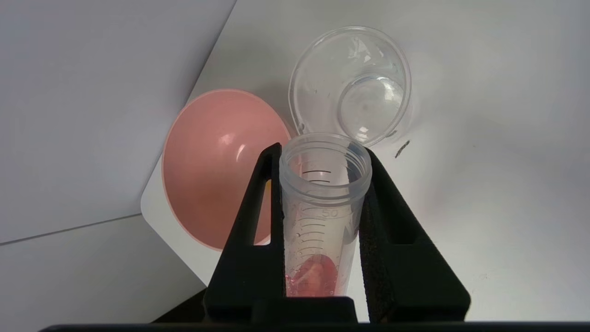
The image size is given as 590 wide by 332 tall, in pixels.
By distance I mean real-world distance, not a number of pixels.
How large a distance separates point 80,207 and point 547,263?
47.0 centimetres

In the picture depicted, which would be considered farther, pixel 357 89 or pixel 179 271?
pixel 179 271

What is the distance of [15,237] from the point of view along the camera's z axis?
0.304 metres

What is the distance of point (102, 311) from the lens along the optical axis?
20.47 inches

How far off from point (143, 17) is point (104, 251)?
0.334m

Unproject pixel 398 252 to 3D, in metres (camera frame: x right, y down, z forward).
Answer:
(0.027, 0.022, 0.074)

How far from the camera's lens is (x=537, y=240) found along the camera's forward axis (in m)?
0.242

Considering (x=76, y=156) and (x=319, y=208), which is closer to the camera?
(x=319, y=208)

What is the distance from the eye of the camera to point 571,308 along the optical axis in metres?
0.235

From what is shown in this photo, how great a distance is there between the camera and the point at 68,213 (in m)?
0.338

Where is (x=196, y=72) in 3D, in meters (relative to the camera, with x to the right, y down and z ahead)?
(-0.118, -0.112, 0.365)

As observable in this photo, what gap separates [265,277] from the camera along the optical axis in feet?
0.225

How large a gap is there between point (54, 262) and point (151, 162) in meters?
0.166

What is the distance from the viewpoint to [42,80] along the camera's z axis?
0.783 ft

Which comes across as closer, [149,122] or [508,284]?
[508,284]

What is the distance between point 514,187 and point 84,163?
0.416 meters

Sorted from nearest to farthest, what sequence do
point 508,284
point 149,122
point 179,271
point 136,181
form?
point 508,284 → point 149,122 → point 136,181 → point 179,271

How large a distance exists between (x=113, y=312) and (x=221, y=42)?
0.535m

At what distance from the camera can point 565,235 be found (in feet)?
0.769

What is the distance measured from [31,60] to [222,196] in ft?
0.660

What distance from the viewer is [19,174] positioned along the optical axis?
26.8 centimetres

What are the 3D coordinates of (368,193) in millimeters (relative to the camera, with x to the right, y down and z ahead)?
(26, 10, 100)

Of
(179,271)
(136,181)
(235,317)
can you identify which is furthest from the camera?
(179,271)
